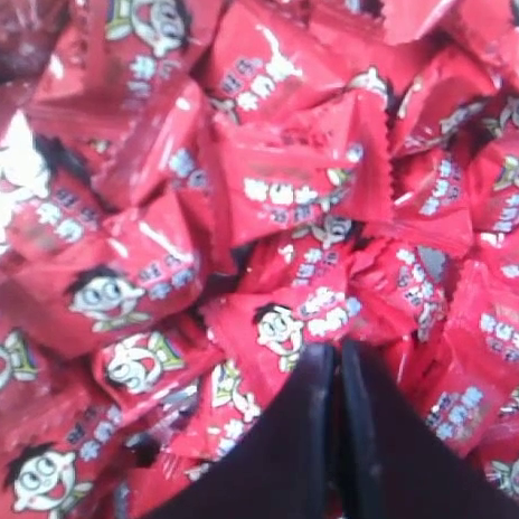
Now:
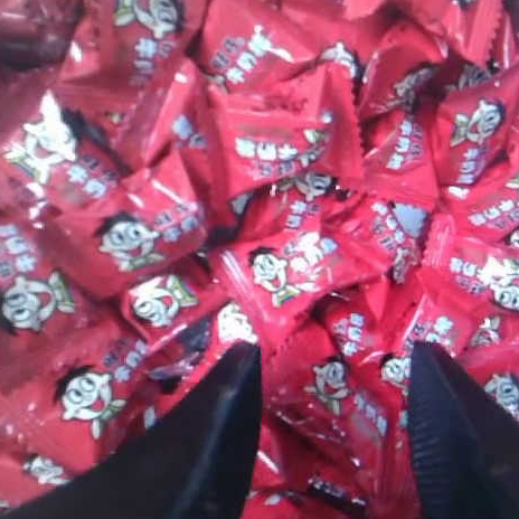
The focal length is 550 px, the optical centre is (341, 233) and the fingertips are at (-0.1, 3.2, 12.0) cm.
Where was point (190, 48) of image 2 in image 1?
[196, 68]
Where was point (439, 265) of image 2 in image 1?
[468, 323]
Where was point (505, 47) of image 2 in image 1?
out of view
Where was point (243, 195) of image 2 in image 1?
[249, 242]
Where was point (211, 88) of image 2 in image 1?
[219, 119]
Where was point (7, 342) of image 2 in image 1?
out of view
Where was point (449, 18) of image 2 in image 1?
[508, 47]
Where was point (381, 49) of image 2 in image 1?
[426, 79]
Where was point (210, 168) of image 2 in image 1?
[212, 212]
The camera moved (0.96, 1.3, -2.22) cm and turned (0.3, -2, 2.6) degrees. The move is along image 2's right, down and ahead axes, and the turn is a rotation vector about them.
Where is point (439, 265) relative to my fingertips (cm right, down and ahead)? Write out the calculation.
In image 1: (468, 323)
Lens distortion: small
Corrected for the turn = (468, 323) rotated by (-0.3, 2, -2.6) degrees = (493, 320)
Disparity in y = 320 - 265 = 55 px
Pixels from centre = 320 - 233 = 87 px
Depth = (focal length * move down - pixels from centre * move ahead) / disparity = (550 * 1.3 - 87 * (-2.22)) / 55 = (715 - (-193.14)) / 55 = 908.14 / 55 = 16.5 cm
Right of the camera = (x - centre x) * depth / focal length = (439 - 341) * 16.5 / 550 = 2.9 cm
Down from the camera = (y - centre y) * depth / focal length = (265 - 233) * 16.5 / 550 = 1.0 cm
Offset = (right, down, depth) - fingertips = (2.9, 1.0, 16.5) - (-0.1, 3.2, 12.0) = (3.0, -2.2, 4.5) cm
Between the fingers? no
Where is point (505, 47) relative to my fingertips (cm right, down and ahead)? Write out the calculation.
In image 1: out of view, so can't triangulate
Depth by eye ≈ 15.1 cm
Right of the camera = (x - centre x) * depth / focal length = (505 - 341) * 15.1 / 550 = 4.5 cm
Down from the camera = (y - centre y) * depth / focal length = (47 - 233) * 15.1 / 550 = -5.1 cm
Offset = (right, down, depth) - fingertips = (4.5, -5.1, 15.1) - (-0.1, 3.2, 12.0) = (4.6, -8.3, 3.1) cm
Between the fingers? no
